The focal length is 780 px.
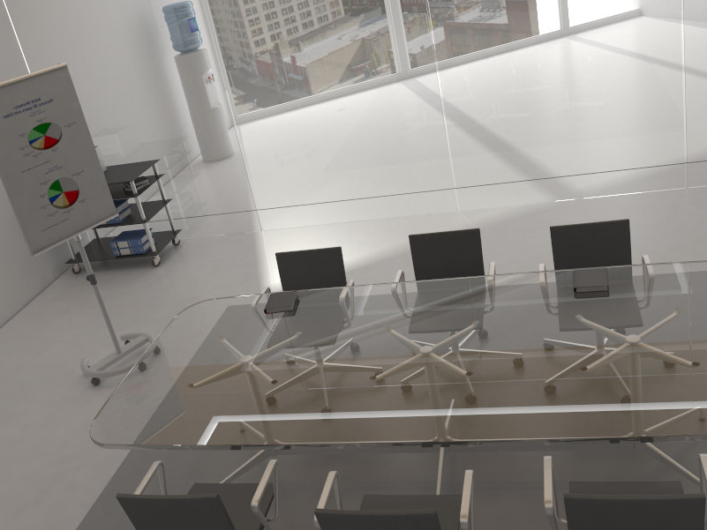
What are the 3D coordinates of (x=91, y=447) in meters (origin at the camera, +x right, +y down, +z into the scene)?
(-1.58, 1.10, 4.73)

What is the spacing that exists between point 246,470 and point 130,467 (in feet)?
2.72

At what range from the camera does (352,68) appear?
21.6ft

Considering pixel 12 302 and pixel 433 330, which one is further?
pixel 12 302

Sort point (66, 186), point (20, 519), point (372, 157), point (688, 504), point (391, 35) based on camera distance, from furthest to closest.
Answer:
point (372, 157) > point (391, 35) > point (66, 186) > point (20, 519) > point (688, 504)

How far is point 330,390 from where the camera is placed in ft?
11.4

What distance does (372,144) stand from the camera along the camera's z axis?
6.84 m

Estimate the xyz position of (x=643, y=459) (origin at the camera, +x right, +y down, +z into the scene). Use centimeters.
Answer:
(137, 92, 375)

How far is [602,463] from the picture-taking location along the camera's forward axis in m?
3.77

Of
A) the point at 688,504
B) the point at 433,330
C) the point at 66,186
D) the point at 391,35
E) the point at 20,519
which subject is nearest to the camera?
the point at 688,504

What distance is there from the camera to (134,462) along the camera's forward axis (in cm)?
450

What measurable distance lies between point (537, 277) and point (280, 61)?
356cm

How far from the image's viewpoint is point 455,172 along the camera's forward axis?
22.3 feet

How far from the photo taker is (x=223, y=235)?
24.8 ft

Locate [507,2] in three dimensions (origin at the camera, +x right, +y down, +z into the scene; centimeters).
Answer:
(120, -205, 608)

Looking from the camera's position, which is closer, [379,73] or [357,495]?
[357,495]

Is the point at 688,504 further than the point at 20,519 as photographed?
No

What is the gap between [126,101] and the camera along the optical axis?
714cm

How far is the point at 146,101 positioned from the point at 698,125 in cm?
471

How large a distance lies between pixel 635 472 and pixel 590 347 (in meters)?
0.73

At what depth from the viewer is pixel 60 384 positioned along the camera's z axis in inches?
217

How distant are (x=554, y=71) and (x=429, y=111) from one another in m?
1.06

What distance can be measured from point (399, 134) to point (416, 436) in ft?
13.5
